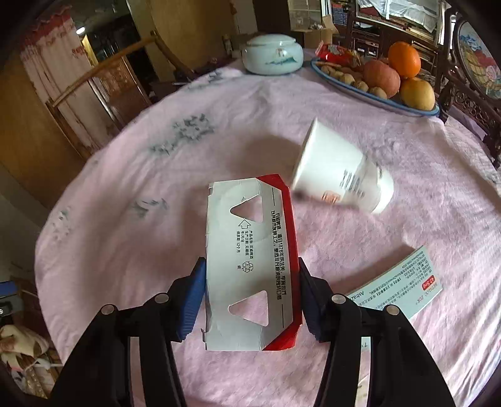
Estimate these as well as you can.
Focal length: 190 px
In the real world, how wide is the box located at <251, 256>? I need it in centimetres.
5.5 centimetres
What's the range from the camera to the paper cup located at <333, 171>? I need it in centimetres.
11.8 centimetres
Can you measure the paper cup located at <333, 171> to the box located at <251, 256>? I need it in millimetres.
76 millimetres
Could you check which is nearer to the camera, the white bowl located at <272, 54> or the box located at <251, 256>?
the box
